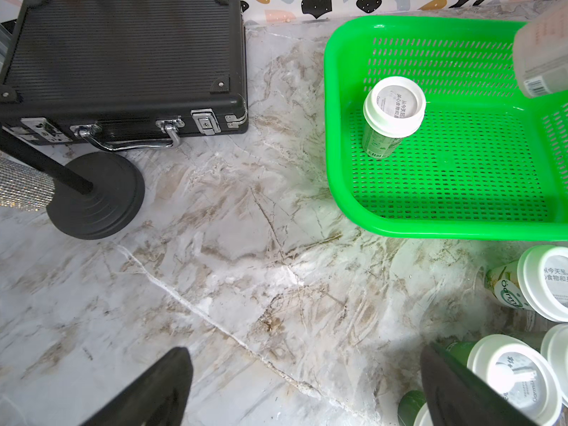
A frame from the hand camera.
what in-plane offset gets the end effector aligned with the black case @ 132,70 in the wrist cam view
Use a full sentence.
To line the gripper up with the black case, it should move 21.8 cm left and 11.0 cm up.
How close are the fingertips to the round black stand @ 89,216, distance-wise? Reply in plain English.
Distance from the fingertips to the round black stand @ 89,216: 32.9 cm.
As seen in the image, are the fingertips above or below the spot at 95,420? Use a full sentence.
In the image, the fingertips are above the spot at 95,420.
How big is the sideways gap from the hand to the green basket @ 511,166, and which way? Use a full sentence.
Compared with the fingertips, the green basket sits off to the side by 30.2 cm right.
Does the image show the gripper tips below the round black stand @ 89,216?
Yes.
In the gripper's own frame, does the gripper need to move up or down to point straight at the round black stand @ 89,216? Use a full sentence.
For pointing at the round black stand @ 89,216, the required vertical shift in the gripper frame is down.
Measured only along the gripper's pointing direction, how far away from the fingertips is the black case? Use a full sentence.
The forward distance from the fingertips along the gripper's pointing direction to the black case is 28.8 cm.
